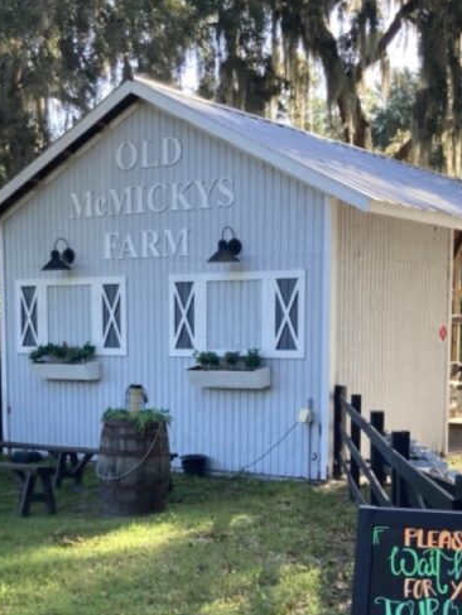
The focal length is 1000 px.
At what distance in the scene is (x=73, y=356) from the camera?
12.4 metres

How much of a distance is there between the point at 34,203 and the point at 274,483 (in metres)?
5.11

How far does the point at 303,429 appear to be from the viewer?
10.5 m

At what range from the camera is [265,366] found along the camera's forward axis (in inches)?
422

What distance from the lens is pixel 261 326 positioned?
35.5 feet

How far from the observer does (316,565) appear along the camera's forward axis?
669 cm

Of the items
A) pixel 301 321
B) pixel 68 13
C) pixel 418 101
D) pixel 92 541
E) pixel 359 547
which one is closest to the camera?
pixel 359 547

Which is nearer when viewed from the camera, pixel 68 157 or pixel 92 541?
pixel 92 541

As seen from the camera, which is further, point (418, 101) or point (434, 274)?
point (418, 101)

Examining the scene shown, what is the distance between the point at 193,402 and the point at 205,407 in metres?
0.18

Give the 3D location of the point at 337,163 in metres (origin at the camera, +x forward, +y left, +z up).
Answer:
(11.47, -1.18, 1.57)

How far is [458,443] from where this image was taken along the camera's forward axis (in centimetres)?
1483

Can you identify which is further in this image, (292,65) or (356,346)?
(292,65)

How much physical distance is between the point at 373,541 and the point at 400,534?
0.10m

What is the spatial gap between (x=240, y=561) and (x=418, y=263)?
642 cm

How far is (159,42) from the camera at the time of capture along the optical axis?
17.4 meters

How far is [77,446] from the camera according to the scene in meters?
12.5

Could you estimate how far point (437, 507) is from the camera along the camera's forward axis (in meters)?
3.63

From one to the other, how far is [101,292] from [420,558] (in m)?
9.38

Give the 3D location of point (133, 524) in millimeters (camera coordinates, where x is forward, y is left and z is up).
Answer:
(8307, 827, -1828)

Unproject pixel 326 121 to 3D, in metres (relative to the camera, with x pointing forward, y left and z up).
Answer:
(23.50, -2.15, 4.14)

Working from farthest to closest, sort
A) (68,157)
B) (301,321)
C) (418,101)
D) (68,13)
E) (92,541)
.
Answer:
(418,101) → (68,13) → (68,157) → (301,321) → (92,541)

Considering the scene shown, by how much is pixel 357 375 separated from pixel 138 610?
19.1 feet
